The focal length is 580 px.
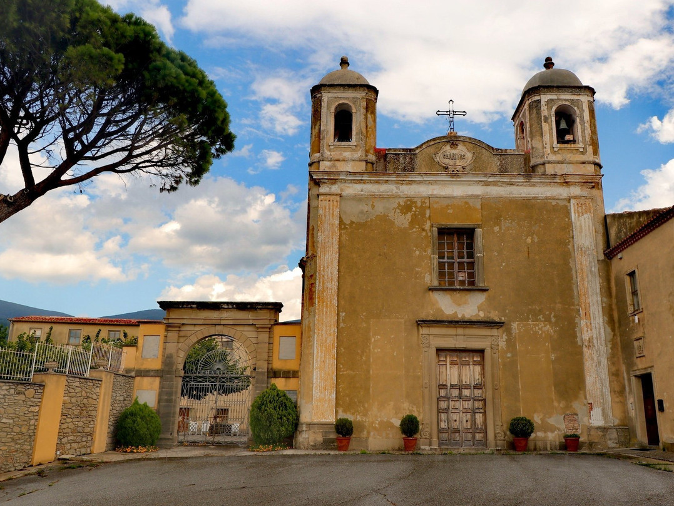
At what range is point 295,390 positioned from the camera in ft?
50.4

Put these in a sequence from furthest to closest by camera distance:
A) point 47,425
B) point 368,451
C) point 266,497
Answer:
point 368,451 → point 47,425 → point 266,497

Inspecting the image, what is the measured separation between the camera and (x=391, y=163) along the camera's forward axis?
53.9 feet

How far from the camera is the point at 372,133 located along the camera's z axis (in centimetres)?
1669

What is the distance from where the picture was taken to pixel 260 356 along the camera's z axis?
1581 cm

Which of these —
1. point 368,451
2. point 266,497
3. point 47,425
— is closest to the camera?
point 266,497

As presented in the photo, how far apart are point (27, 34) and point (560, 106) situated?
1374 centimetres

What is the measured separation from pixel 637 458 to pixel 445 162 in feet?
28.5

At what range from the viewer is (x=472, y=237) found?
15795 mm

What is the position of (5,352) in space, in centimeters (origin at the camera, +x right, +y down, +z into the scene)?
(-636, 191, 1104)

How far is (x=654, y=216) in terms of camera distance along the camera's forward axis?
46.3 feet

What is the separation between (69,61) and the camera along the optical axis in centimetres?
1218

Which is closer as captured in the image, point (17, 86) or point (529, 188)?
point (17, 86)

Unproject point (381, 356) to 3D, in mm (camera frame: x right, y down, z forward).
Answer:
(1138, 2651, 14734)

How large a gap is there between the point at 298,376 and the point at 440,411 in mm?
3861

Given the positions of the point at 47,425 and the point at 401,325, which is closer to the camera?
the point at 47,425

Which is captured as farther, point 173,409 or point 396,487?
point 173,409

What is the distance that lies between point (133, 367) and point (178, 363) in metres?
1.25

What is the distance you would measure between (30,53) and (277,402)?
9.78m

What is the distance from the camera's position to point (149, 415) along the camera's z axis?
14925mm

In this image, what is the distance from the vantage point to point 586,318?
14895 millimetres

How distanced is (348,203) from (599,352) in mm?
7573

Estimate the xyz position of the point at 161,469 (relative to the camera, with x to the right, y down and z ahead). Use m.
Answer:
(-3.38, 4.17, 11.06)
